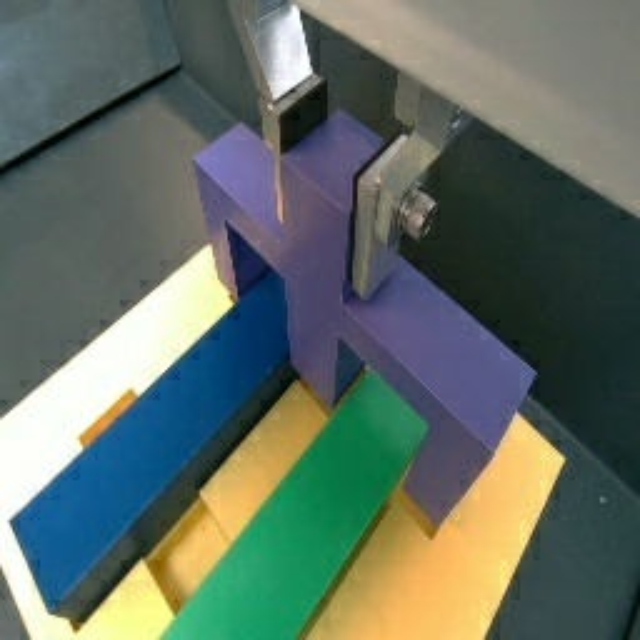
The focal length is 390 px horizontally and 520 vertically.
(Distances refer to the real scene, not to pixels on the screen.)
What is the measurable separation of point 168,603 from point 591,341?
27.3 centimetres

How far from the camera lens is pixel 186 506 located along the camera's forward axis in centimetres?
19.8

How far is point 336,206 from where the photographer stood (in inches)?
4.68

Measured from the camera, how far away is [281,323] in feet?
0.692

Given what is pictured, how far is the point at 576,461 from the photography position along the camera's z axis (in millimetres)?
271

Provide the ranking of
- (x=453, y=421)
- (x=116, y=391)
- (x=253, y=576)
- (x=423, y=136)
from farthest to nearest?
1. (x=116, y=391)
2. (x=253, y=576)
3. (x=453, y=421)
4. (x=423, y=136)

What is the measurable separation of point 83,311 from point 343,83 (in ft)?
0.805

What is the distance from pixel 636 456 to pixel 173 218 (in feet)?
1.233

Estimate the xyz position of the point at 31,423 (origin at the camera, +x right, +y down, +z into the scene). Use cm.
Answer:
(-15.1, 4.2, 20.6)

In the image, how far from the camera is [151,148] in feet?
1.271

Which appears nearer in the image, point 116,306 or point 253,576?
point 253,576

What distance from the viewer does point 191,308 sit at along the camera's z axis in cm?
24.4

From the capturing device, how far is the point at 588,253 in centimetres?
23.9

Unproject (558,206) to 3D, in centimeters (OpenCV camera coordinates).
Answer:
(15.3, -5.3, 24.1)

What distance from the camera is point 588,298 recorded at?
247mm

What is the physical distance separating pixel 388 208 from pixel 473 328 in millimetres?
53

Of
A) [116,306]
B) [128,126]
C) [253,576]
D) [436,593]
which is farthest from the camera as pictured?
[128,126]

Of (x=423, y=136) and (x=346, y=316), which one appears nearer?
(x=423, y=136)

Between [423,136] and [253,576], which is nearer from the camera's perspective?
[423,136]

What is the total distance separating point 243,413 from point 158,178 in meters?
0.245

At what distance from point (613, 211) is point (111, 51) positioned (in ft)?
1.501

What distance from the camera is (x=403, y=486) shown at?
176 millimetres

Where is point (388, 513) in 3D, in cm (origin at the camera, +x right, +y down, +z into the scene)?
(3.8, 7.4, 19.7)
